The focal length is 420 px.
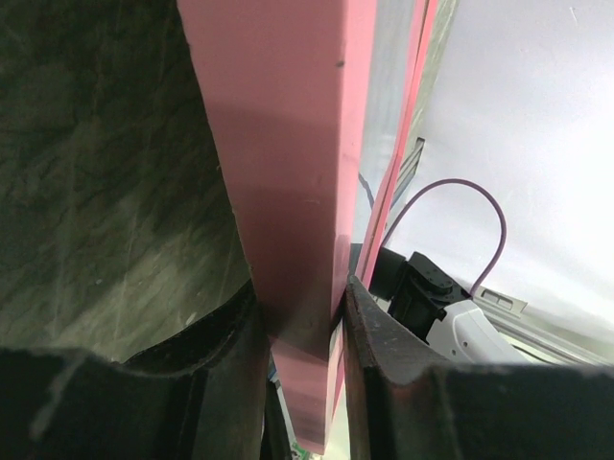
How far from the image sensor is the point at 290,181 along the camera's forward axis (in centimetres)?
7.8

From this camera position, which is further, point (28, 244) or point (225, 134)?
point (28, 244)

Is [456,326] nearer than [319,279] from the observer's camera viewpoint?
No

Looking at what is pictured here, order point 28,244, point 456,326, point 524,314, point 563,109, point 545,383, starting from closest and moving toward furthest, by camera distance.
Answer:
point 545,383
point 28,244
point 456,326
point 563,109
point 524,314

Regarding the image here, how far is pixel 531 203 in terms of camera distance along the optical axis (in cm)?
68.3

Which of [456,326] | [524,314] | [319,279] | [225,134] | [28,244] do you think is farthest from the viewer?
[524,314]

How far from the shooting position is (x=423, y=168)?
29.43 inches

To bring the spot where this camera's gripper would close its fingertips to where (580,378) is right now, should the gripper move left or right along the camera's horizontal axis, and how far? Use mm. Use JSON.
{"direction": "right", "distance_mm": 21}

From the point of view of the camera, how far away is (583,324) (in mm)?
763

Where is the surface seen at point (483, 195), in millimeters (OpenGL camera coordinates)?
(313, 62, -720)

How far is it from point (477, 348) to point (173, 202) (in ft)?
1.206

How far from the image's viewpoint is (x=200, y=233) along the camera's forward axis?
0.206 metres

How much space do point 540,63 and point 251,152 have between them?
63.3 cm

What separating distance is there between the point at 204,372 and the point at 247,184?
0.117 ft

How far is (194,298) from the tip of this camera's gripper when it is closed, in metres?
0.101

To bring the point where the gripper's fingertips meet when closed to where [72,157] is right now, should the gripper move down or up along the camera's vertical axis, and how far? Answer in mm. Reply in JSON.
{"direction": "up", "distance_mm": 40}

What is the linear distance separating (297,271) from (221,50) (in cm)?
5.5

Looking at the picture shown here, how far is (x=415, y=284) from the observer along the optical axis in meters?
0.477

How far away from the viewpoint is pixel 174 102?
154mm

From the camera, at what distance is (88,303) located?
158mm

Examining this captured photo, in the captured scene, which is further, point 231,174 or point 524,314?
point 524,314

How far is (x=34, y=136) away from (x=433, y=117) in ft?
2.158

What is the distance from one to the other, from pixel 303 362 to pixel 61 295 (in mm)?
86

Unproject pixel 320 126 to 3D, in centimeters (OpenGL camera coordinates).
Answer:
(0.2, 1.7, -6.7)

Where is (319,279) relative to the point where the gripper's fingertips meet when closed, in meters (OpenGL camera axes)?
(0.002, 0.006, 0.048)

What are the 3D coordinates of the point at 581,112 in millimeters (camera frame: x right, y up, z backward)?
(394, 168, -570)

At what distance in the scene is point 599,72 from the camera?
53.3cm
